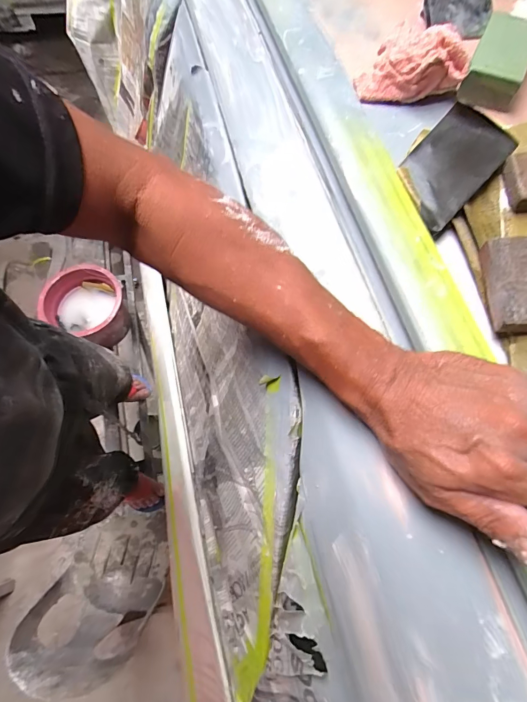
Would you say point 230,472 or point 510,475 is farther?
point 230,472

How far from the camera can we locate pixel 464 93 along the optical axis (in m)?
0.345

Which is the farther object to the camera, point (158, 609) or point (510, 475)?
point (158, 609)

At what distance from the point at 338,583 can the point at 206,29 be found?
0.652 m

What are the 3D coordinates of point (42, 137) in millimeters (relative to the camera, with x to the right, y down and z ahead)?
(-122, -118, 197)

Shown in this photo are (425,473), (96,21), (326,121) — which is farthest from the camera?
(96,21)

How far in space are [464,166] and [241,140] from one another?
23.5cm

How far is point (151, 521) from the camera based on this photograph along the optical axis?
4.923 feet

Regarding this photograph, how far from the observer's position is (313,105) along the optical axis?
0.371 metres

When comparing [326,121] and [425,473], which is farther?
[326,121]

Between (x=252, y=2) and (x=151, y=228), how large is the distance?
43.7 centimetres

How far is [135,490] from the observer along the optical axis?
3.899ft

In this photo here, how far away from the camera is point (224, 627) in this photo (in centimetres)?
53.8

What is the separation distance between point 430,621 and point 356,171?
1.188 feet

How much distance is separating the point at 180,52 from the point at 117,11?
638mm

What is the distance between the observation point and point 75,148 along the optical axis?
0.213 m

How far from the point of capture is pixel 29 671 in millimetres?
1014

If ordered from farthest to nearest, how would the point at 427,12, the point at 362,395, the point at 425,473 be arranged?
the point at 427,12 → the point at 362,395 → the point at 425,473

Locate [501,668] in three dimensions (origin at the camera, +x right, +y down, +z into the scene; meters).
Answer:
(0.146, 0.195, 0.218)

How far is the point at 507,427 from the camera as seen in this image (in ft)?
0.632

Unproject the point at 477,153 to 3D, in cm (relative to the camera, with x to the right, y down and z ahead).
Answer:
(19.1, -17.7, 31.9)

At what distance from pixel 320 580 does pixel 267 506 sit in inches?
3.19

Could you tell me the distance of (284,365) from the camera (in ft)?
1.078
